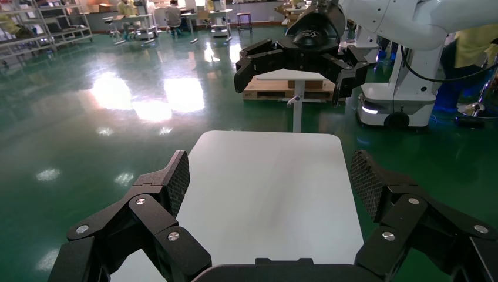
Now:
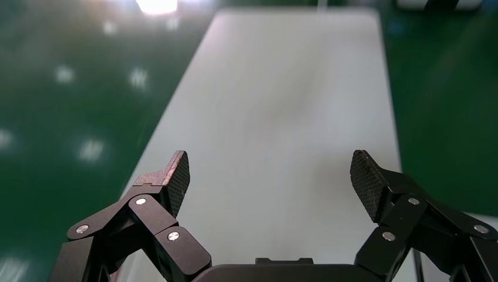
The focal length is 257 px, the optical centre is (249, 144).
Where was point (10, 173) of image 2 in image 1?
out of view
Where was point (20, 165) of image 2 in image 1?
out of view
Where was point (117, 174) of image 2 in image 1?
out of view
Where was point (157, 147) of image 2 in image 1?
[128, 263]
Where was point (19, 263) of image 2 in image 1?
out of view
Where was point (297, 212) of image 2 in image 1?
out of view
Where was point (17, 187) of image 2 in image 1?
out of view
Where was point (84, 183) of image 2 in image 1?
out of view
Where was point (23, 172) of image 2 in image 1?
out of view
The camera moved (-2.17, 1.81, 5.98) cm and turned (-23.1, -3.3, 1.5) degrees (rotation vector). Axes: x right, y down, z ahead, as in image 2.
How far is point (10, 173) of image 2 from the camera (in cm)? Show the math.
Match in image 1: out of view, so can't triangulate
Estimated depth ~ 54.7 cm
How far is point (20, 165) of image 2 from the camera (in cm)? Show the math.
Match in image 1: out of view, so can't triangulate
Estimated depth ~ 55.7 cm
